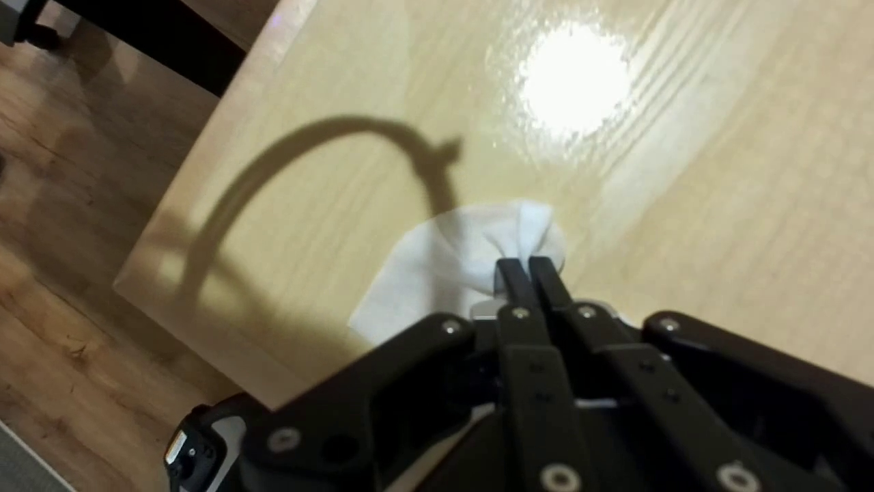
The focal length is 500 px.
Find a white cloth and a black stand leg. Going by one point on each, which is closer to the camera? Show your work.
White cloth: at (435, 277), depth ≈ 17.9 cm
Black stand leg: at (159, 26), depth ≈ 60.7 cm
Comparison: 17.9 < 60.7
Closer to the camera: white cloth
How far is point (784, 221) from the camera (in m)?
0.157
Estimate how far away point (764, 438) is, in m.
0.104
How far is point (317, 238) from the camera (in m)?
0.192
